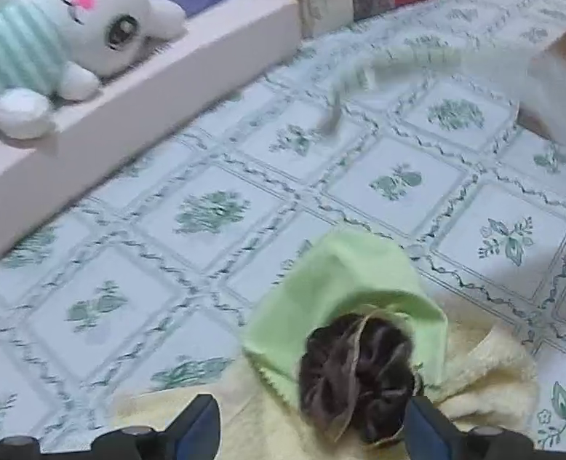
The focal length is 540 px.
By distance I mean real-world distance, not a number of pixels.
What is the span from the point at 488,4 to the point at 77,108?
1.590 ft

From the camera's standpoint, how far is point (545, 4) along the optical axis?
601mm

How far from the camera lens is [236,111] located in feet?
1.450

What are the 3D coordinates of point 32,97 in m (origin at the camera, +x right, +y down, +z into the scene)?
(-0.171, -0.092, 0.335)

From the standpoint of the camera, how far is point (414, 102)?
43.5 cm

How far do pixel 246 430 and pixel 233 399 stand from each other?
0.071 feet

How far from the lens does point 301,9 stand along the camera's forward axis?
51.9 cm

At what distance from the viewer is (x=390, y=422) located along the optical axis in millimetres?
207

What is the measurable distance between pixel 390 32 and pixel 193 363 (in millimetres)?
409

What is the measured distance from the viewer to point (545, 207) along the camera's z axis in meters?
0.348

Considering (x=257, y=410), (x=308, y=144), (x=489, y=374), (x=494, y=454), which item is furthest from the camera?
(x=308, y=144)

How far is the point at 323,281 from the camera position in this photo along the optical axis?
0.247 m

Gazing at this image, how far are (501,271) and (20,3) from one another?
1.203 feet

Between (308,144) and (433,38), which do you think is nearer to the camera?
(308,144)

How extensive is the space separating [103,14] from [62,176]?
0.119 meters

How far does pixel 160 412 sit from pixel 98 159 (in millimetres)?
202

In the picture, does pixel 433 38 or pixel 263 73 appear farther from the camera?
pixel 433 38

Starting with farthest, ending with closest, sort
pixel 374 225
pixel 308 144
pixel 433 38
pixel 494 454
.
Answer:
pixel 433 38 → pixel 308 144 → pixel 374 225 → pixel 494 454

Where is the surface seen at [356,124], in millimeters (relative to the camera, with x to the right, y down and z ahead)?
(57, -83, 420)

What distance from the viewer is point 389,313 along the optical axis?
0.714 ft

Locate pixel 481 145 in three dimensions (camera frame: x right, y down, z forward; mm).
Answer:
(150, -67, 392)

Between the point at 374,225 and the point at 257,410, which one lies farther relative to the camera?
the point at 374,225

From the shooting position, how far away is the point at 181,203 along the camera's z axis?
0.374 metres
